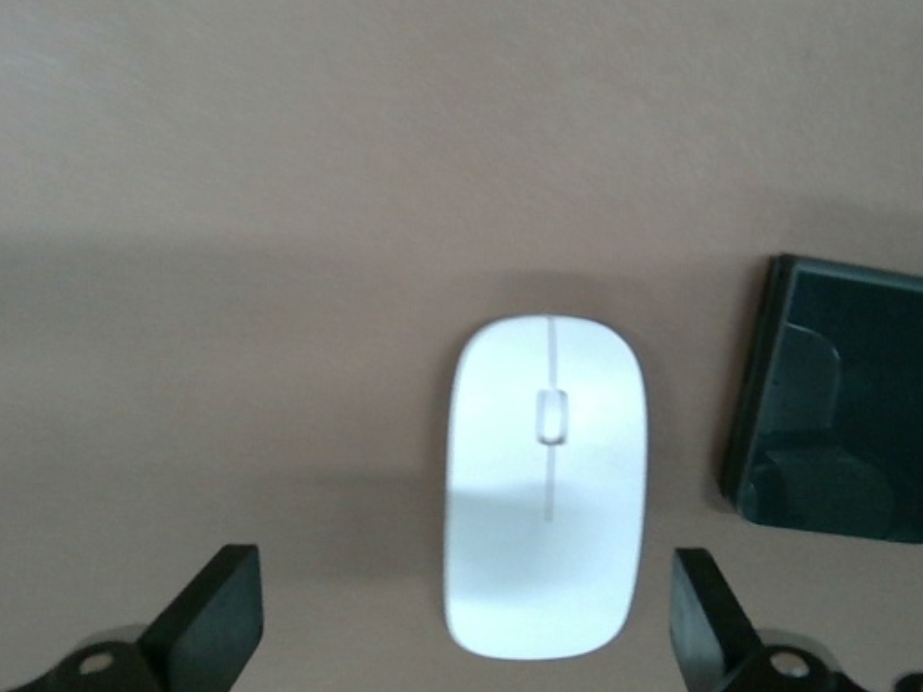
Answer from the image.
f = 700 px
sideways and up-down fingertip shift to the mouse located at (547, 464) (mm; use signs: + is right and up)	[+21, +20]
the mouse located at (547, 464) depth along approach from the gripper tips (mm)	35
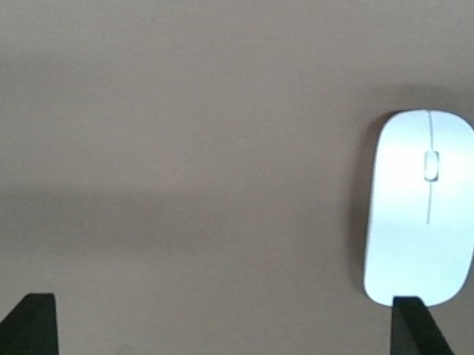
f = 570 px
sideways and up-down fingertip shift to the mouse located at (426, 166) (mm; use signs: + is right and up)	[+95, +24]
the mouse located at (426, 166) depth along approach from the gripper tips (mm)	129
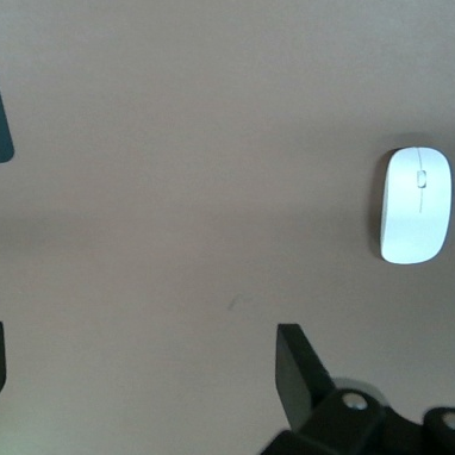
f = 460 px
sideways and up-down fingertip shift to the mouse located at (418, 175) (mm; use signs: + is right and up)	[+232, +39]
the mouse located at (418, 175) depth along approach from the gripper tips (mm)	250
